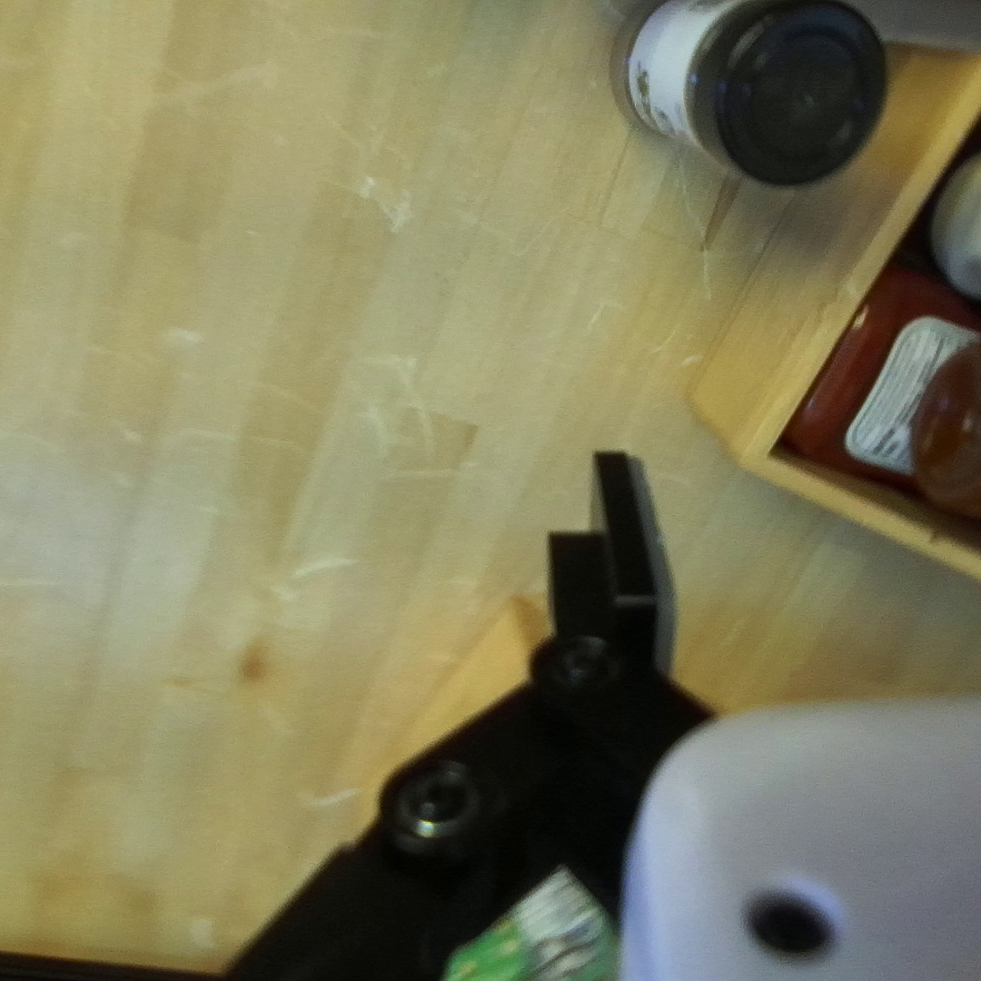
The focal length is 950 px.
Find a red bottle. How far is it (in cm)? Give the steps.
Location: (915, 325)
Edge pixels: (843, 471), (940, 282)
Size in pixels = √((940 − 843)² + (471 − 282)²) = 212 px
Actual size ≈ 7.2 cm
Depth = focal length × actual size / size in pixels = 950 × 7.2 / 212 = 32.3 cm
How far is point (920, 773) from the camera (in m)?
0.08
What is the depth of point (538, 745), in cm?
11.1
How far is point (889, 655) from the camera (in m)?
0.47
